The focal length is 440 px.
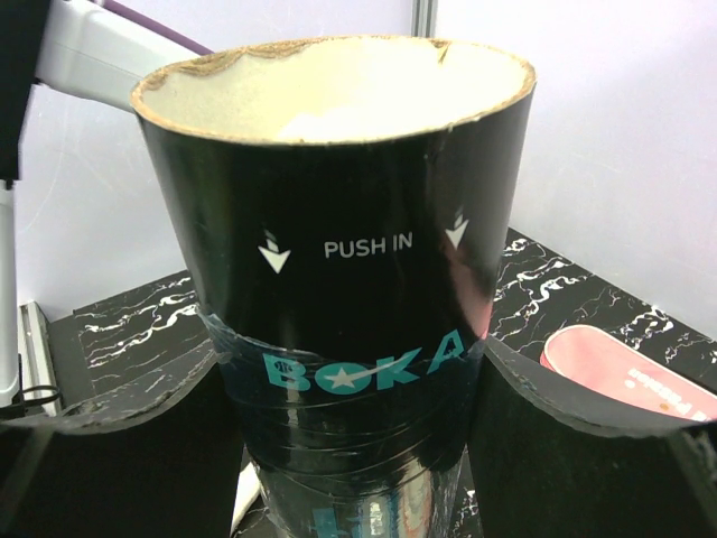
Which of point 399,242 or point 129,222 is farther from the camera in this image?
point 129,222

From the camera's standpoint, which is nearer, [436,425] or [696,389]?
[436,425]

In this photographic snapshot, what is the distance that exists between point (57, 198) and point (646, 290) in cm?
85.5

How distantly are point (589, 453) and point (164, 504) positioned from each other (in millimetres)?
69

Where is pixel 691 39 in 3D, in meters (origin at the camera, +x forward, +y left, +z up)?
(0.490, -0.371, 0.264)

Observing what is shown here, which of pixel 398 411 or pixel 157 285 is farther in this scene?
pixel 157 285

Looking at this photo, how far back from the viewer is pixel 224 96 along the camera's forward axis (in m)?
0.07

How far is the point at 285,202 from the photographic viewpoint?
5.6cm

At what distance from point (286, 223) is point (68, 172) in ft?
2.21

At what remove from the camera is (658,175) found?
57.2 cm

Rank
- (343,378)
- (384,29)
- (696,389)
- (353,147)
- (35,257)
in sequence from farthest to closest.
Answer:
(384,29) > (35,257) > (696,389) > (343,378) > (353,147)

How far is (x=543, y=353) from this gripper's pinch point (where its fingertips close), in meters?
0.47

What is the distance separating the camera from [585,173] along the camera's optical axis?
653mm

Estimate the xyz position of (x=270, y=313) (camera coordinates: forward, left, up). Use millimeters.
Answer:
(67, 14, -6)

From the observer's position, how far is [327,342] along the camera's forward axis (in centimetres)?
6.9

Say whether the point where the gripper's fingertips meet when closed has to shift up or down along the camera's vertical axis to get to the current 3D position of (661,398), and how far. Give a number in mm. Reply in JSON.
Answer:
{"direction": "down", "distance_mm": 120}

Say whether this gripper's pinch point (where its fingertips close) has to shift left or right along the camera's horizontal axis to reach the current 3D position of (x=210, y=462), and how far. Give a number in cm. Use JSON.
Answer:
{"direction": "left", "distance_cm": 3.2}

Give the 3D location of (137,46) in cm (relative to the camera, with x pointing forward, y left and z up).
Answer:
(27.8, 14.5, 14.6)

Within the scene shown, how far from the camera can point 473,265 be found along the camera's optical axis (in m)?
0.07

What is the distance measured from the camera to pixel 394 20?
75.1 centimetres

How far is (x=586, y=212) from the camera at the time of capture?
0.68 meters

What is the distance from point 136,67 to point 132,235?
460 millimetres

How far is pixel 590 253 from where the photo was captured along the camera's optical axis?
0.70m

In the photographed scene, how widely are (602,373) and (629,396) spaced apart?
36 millimetres

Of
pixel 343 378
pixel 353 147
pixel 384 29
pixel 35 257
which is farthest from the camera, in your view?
pixel 384 29

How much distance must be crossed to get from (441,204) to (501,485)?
0.07m

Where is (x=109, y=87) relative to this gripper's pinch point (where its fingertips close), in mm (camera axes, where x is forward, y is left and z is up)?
(131, 162, 139)
